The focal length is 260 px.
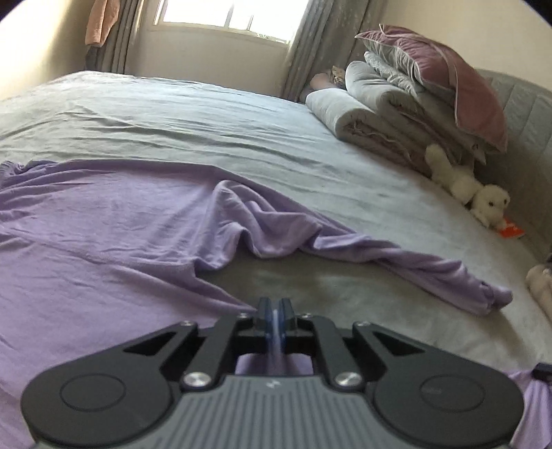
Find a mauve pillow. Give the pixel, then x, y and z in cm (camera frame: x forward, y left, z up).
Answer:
(432, 62), at (45.5, -42.5, 48.0)

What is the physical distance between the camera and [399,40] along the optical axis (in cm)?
59.2

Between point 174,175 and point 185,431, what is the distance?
0.846ft

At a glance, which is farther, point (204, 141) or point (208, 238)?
point (204, 141)

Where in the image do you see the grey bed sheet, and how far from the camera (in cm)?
(241, 121), 56.5 cm

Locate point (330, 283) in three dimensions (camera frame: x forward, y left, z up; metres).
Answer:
(0.197, -0.045, -0.031)

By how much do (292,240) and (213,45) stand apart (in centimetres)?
240.4

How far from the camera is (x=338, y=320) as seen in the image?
16.9 cm

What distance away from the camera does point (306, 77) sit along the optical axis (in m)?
1.93

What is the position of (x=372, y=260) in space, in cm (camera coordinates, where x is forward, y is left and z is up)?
(23.7, -9.6, -1.7)

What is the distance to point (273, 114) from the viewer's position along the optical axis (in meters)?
0.76

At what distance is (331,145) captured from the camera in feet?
1.98

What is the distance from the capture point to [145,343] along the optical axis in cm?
8.1

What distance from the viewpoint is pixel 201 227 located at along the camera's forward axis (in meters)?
0.20

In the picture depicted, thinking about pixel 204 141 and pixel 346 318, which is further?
pixel 204 141

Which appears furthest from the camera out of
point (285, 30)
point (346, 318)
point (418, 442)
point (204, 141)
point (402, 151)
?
point (285, 30)

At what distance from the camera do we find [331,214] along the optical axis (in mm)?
295

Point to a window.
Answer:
(224, 17)

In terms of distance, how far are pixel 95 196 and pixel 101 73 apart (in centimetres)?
145.5

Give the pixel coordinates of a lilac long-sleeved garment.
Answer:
(103, 225)

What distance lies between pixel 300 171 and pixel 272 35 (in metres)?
2.38
